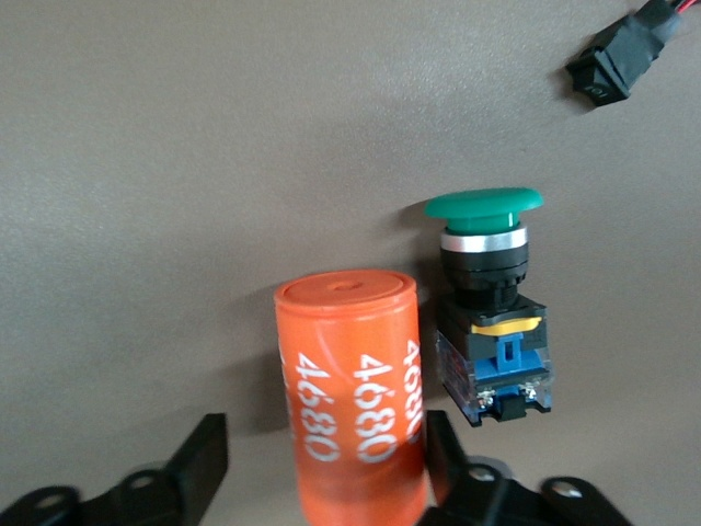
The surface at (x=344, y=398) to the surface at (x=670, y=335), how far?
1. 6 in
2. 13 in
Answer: 1. 6 in
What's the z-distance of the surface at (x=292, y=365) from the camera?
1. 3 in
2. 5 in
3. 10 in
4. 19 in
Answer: 2. 5 in
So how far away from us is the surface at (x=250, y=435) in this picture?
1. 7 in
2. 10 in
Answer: 1. 7 in
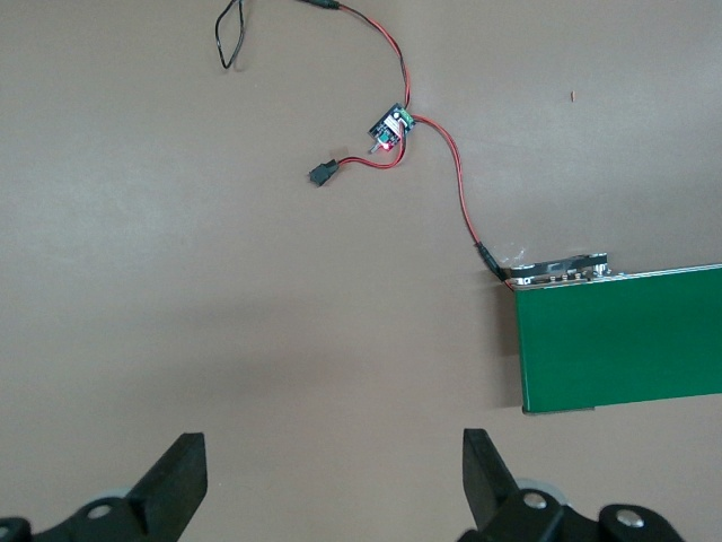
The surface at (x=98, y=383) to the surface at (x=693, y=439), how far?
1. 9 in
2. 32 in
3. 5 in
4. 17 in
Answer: 2. 32 in
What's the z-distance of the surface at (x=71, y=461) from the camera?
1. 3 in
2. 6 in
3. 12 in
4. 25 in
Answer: 4. 25 in
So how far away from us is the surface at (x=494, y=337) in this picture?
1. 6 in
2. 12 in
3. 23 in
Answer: 3. 23 in
